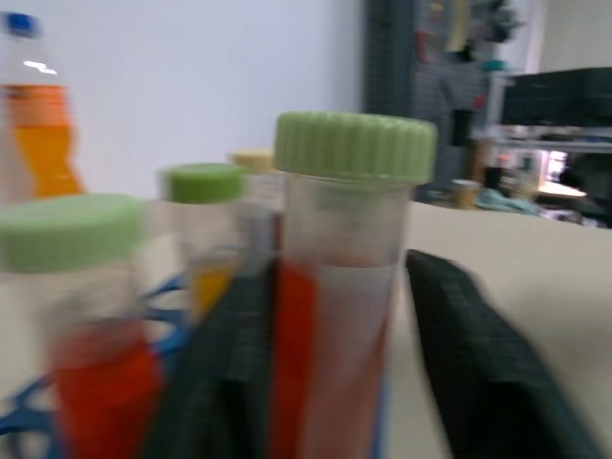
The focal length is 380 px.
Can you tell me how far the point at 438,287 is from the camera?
0.267ft

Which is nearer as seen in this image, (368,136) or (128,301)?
(368,136)

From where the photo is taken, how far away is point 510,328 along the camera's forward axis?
6.8 cm

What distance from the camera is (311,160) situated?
7.6cm

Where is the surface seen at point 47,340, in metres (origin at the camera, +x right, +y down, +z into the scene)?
(-0.068, 0.029, 0.098)

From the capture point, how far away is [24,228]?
3.30 inches

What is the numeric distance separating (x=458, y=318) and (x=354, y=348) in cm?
2.8

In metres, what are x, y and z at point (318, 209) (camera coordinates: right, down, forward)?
(0.003, -0.004, 0.082)

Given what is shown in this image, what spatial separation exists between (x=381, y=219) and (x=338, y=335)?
2.9 centimetres

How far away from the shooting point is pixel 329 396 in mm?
94

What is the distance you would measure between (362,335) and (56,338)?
78mm

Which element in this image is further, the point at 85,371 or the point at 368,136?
the point at 85,371

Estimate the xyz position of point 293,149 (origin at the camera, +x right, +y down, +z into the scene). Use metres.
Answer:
(-0.002, -0.017, 0.079)

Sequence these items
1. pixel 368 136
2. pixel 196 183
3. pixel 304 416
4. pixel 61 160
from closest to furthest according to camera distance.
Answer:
pixel 368 136
pixel 304 416
pixel 196 183
pixel 61 160

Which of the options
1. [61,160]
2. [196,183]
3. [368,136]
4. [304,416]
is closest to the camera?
[368,136]

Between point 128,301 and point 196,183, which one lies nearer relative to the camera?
point 128,301

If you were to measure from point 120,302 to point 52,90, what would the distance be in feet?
1.420

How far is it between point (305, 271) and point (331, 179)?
22 mm

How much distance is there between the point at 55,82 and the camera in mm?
431

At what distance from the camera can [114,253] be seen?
0.091 m

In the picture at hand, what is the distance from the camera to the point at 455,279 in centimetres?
8.2

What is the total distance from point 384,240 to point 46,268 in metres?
0.077

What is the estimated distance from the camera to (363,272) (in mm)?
83
